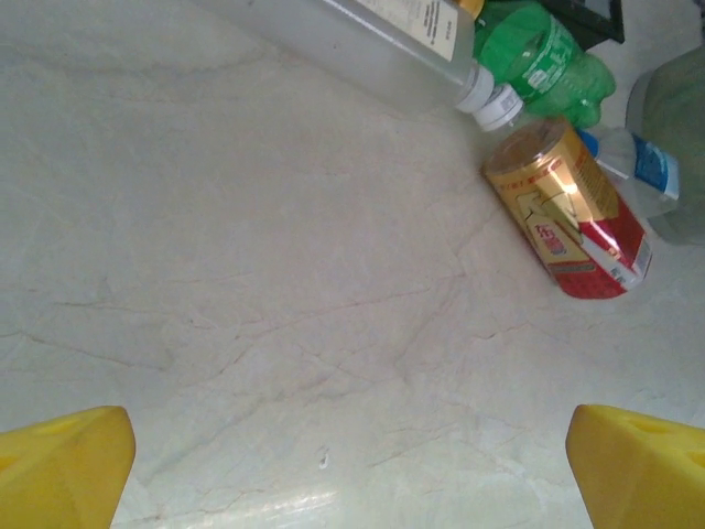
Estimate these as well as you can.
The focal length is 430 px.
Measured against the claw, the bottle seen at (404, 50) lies right.
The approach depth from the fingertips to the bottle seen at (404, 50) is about 18.8 cm.
